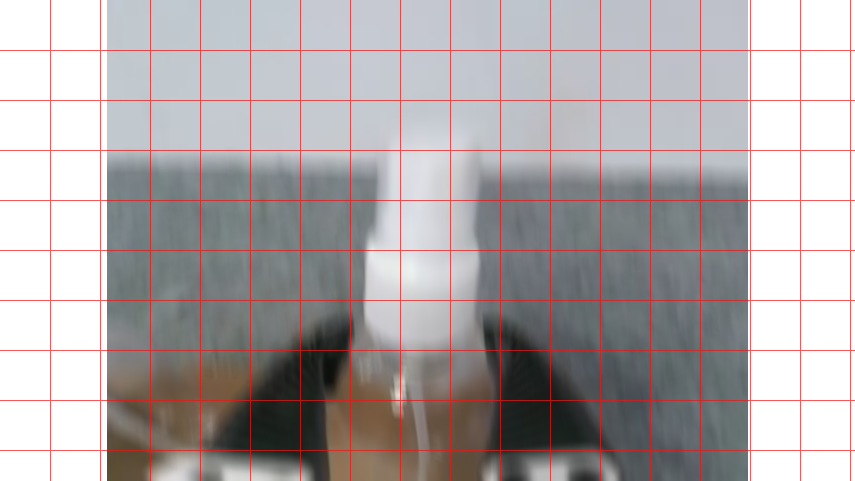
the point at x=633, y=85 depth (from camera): 31.3 cm.
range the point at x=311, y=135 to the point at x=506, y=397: 30.1 cm.
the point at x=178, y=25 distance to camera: 29.1 cm.
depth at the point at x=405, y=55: 30.2 cm.
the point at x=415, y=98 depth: 32.6 cm.
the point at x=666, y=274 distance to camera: 29.1 cm.
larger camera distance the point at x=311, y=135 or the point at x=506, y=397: The point at x=311, y=135.
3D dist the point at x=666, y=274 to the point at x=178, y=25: 35.2 cm.
